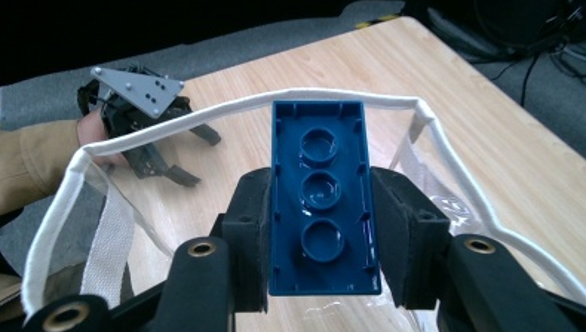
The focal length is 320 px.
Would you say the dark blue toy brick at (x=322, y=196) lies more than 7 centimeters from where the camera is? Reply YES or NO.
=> YES
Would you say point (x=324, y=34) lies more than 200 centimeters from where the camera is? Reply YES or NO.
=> NO
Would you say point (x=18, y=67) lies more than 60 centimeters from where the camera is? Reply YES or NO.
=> YES
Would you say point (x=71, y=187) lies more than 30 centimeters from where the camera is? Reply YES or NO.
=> NO
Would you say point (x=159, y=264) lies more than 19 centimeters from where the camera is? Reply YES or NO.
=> YES
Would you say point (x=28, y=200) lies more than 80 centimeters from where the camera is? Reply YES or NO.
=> NO
